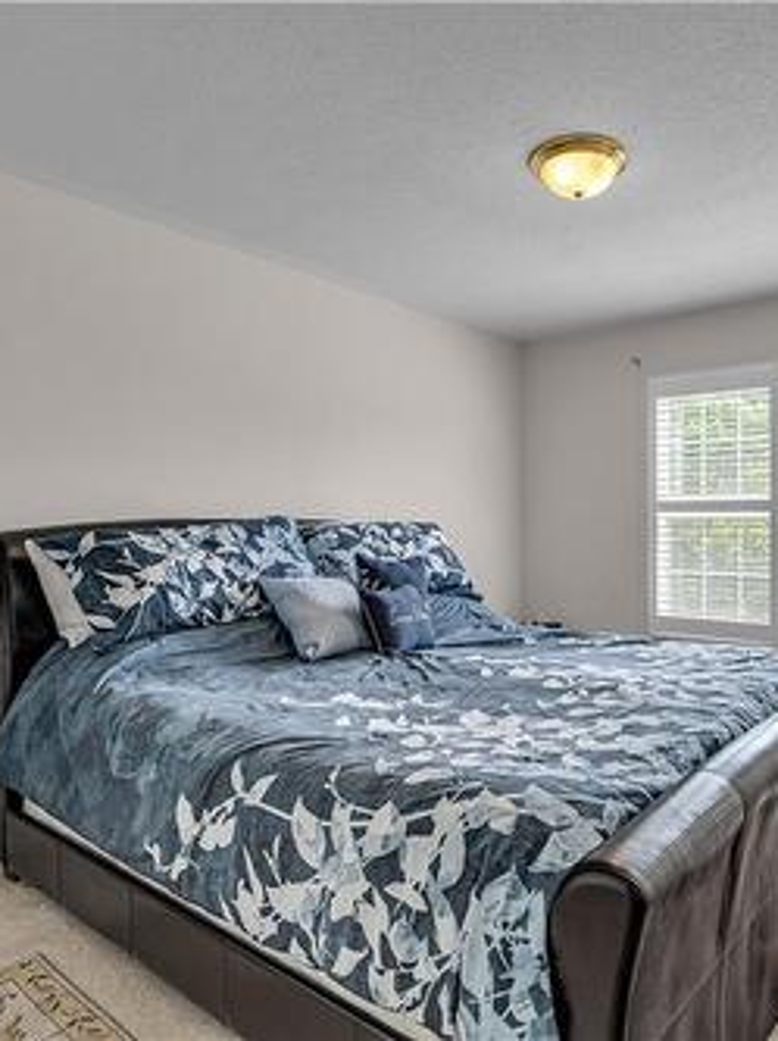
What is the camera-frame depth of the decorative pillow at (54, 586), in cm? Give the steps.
Opposite edges: (30, 538), (75, 646)
Real size across the line of sight ≈ 37.2 cm
Apparent size = √((75 - 30)² + (646 - 538)²) = 117 px
Focal length ≈ 760 px
Depth = focal length × real size / apparent size = 760 × 37.2 / 117 = 241.6 cm
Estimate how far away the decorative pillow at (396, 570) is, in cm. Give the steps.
Opposite edges: (357, 569), (427, 576)
Real size across the line of sight ≈ 29.3 cm
Apparent size = √((427 - 357)² + (576 - 569)²) = 70 px
Depth = focal length × real size / apparent size = 760 × 29.3 / 70 = 318.1 cm
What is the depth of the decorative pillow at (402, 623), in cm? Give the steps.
Opposite edges: (366, 619), (432, 619)
Real size across the line of sight ≈ 24.5 cm
Apparent size = 432 - 366 = 66 px
Depth = focal length × real size / apparent size = 760 × 24.5 / 66 = 282.1 cm
